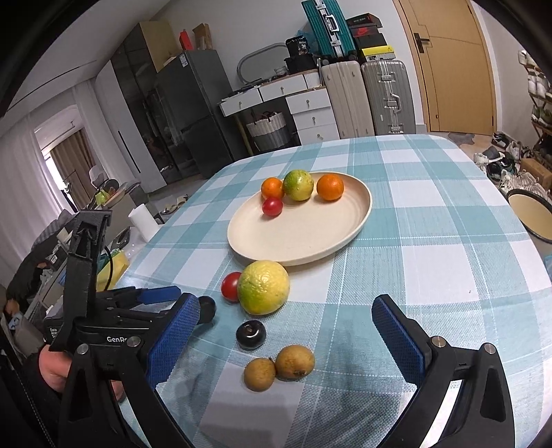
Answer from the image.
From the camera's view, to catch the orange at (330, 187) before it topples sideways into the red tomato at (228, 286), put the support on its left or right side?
left
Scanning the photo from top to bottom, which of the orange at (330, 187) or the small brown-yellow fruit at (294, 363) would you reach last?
the small brown-yellow fruit
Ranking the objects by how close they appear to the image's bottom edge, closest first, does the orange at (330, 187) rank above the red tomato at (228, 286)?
no
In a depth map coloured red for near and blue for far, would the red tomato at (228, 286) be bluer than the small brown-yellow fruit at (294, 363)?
yes
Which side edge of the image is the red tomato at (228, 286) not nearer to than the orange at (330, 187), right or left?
right
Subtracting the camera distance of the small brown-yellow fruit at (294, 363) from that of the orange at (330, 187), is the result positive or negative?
positive
